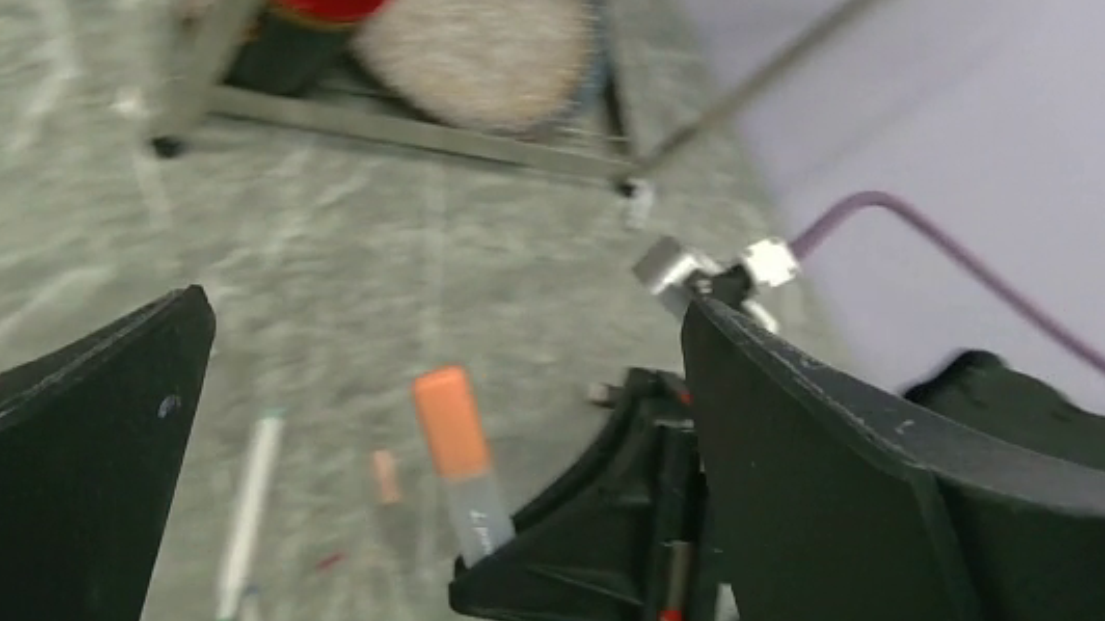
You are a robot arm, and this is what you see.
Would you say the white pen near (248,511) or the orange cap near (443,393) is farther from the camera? The white pen.
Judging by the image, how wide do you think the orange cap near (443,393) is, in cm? Around 2.3 cm.
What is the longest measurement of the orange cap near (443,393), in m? Around 0.044 m.
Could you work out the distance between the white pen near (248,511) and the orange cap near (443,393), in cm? Around 15.6 cm.
